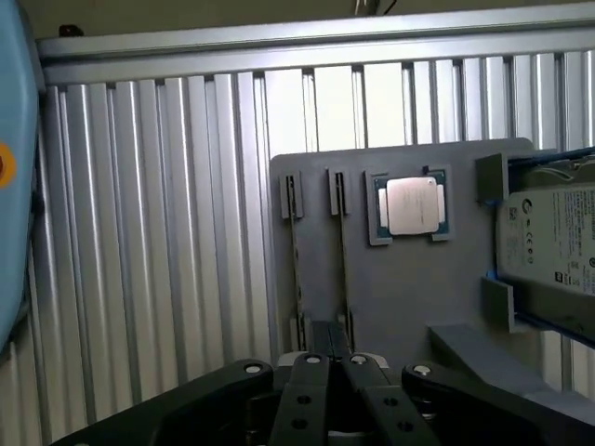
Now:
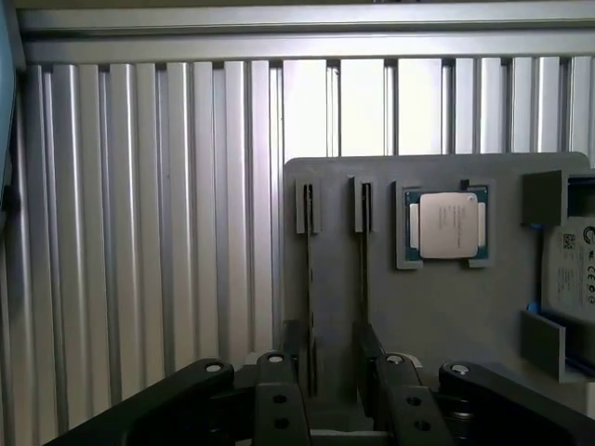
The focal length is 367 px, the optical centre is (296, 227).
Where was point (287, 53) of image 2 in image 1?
[268, 65]
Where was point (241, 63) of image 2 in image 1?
[228, 76]
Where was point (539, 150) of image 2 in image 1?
[490, 136]
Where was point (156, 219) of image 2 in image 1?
[162, 214]
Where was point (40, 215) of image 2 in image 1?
[62, 215]
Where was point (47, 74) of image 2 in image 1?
[63, 94]
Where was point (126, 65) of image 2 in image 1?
[130, 82]
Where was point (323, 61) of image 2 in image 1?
[299, 70]
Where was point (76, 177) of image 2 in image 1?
[91, 182]
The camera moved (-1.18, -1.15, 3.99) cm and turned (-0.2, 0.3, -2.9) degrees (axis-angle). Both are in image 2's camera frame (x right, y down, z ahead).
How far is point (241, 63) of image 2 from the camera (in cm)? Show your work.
Match in image 1: (228, 76)
Lens distortion: small
With the camera's turn undone = (228, 76) rotated by (0.2, -0.3, 2.9) degrees = (234, 71)
Parallax in y = 71 - 63 = 8 px, too small to triangulate
Depth: about 25.5 cm
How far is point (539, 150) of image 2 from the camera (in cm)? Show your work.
Match in image 1: (490, 136)
Lens distortion: small
With the camera's turn undone = (490, 136) rotated by (0.2, -0.3, 2.9) degrees = (492, 145)
Parallax in x = 492 - 539 = -47 px
Pixels from centre = 492 - 296 = 196 px
Depth = (focal length * move right - pixels from centre * move ahead) / parallax = (367 * (-1.18) - 196 * 3.99) / (-47) = (-433.06 - 782.04) / (-47) = -1215.1 / (-47) = 25.9 cm
